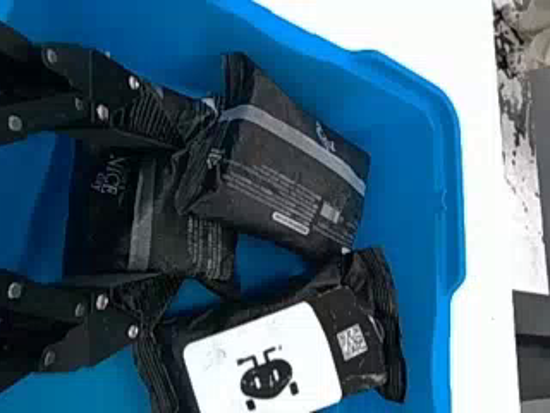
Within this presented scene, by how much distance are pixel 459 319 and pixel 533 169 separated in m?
1.933

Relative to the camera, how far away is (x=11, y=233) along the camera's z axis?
0.164m

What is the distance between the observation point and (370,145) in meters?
0.245

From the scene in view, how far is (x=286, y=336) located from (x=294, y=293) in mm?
21

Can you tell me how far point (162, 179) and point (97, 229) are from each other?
3.4 centimetres

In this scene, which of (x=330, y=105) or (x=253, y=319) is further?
(x=330, y=105)

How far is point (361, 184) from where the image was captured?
0.213 m

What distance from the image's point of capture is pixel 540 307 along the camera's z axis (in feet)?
5.276

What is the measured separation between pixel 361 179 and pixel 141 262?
126mm

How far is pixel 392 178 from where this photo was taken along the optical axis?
0.782ft

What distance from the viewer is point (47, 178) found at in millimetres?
174

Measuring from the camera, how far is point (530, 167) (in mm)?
1782

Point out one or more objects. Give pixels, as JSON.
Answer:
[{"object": "white label", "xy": [265, 362]}, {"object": "pale band", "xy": [143, 236]}]

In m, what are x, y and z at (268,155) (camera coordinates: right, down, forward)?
(-0.002, -0.023, 0.172)

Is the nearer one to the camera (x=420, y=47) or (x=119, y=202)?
(x=119, y=202)

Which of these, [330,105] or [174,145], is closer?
[174,145]

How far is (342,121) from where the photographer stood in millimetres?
228

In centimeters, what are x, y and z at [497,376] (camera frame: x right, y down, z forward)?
(18.1, 13.8, 28.9)
